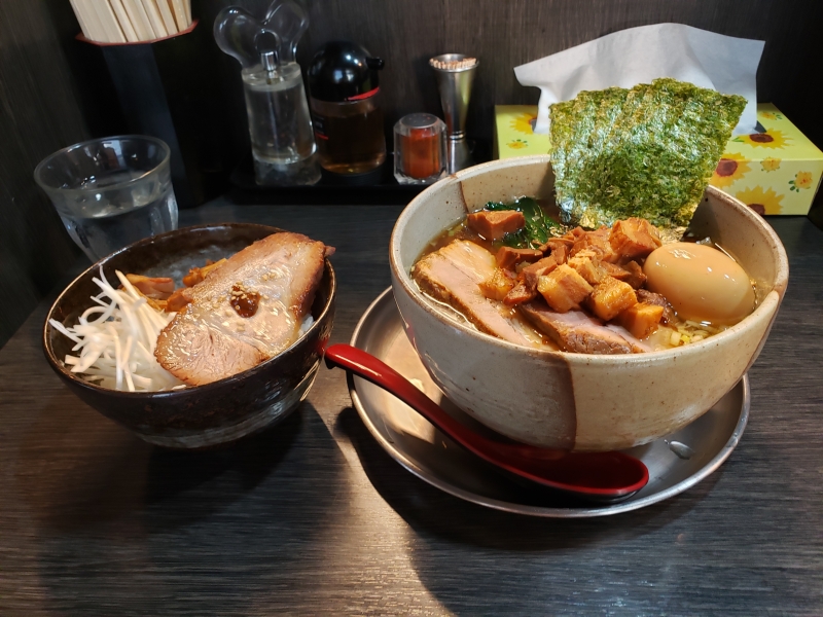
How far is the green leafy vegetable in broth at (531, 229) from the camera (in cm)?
37.3
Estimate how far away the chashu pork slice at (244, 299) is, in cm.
34.4
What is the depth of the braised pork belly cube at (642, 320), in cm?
29.1
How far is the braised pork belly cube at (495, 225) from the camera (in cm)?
35.8
